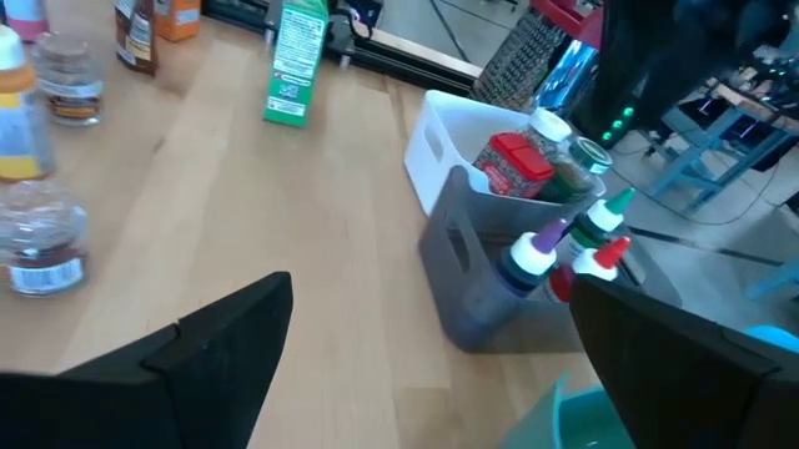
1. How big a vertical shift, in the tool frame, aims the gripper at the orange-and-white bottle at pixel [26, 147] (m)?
up 0.010
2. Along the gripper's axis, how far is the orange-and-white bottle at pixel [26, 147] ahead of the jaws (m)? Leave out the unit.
0.159
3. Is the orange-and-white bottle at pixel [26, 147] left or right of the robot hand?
left
